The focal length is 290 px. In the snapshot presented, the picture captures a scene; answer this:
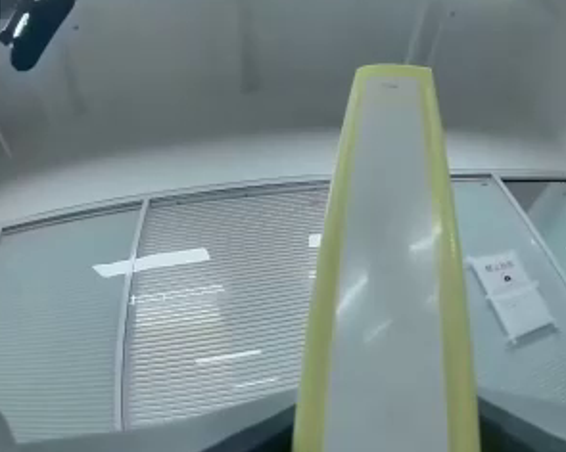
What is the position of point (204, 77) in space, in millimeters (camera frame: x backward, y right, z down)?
(-2205, -645, -1113)

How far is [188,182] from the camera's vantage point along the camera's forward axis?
1709 millimetres

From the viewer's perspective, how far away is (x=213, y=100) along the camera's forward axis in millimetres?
2282

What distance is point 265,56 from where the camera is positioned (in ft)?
6.954

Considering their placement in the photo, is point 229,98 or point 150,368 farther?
point 229,98

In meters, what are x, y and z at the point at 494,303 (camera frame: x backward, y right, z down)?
(-1.046, 0.939, 0.360)

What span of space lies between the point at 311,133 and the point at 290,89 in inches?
23.58

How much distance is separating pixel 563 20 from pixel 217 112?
3.191m

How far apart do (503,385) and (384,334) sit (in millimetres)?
1258

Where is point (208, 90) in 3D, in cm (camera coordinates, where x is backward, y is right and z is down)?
(-228.4, -62.2, -103.9)

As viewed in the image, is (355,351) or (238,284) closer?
(355,351)

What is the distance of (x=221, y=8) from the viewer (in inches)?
73.64

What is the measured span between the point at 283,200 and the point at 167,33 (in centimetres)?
154.7

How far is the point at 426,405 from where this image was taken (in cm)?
6.2

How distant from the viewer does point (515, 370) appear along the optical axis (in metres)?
0.843

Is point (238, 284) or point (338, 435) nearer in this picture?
point (338, 435)

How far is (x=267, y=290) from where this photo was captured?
1.246 metres

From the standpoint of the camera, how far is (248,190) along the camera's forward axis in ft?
5.338

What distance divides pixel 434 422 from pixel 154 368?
1.248 meters

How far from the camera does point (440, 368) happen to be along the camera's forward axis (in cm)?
6.6

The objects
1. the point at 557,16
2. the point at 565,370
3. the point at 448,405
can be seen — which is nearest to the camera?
the point at 448,405

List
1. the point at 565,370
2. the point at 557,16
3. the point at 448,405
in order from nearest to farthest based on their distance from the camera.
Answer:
the point at 448,405, the point at 565,370, the point at 557,16
